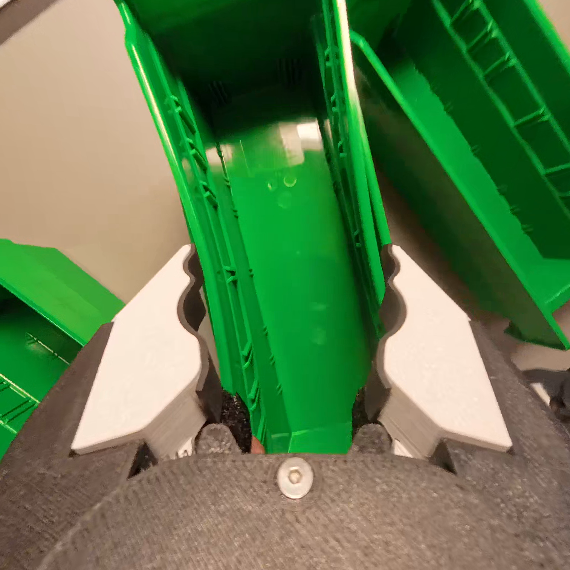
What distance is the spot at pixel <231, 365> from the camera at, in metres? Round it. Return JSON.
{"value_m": 0.14}

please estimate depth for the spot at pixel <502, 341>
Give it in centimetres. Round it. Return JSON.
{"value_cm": 31}

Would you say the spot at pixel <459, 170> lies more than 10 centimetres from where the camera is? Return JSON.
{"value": true}

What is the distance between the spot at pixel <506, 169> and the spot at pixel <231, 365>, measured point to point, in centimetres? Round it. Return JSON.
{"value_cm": 29}

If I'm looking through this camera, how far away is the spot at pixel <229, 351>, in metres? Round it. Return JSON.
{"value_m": 0.14}

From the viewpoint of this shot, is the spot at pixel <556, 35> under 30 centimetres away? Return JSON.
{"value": true}

